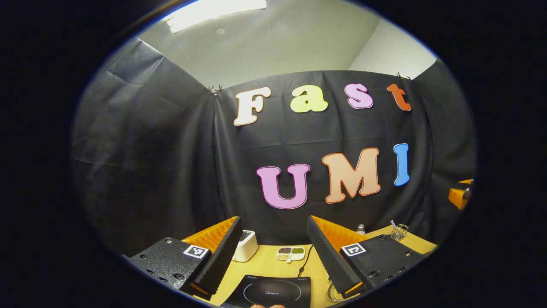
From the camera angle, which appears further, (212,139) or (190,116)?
(212,139)

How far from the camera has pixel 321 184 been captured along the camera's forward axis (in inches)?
28.71

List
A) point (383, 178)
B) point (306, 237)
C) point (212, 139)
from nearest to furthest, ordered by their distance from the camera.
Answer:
point (383, 178) → point (306, 237) → point (212, 139)

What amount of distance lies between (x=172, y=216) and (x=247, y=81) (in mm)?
1165

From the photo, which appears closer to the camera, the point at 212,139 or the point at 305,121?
the point at 305,121

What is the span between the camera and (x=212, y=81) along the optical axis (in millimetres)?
1002

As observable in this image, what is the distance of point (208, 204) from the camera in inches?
28.11

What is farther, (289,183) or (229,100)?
(229,100)

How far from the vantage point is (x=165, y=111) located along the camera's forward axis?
0.485m

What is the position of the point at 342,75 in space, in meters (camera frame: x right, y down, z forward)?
(0.508, -0.681, 0.755)

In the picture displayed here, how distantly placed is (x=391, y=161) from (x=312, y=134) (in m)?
0.562

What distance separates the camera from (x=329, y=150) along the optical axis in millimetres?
736

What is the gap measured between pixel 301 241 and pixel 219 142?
939 mm

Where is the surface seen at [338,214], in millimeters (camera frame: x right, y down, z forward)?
(384, 392, 682)

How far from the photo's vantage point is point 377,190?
2.079 ft

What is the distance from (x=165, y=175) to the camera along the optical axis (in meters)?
0.467

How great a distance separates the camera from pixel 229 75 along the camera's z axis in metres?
0.991

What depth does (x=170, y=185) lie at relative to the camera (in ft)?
1.591

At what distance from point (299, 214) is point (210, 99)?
112.7cm

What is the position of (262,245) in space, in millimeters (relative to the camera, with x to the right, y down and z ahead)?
(-74, 648, 705)

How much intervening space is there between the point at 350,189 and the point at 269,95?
87.5 cm

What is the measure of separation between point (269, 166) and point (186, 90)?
2.504 feet

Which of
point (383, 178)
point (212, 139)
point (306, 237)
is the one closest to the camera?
point (383, 178)
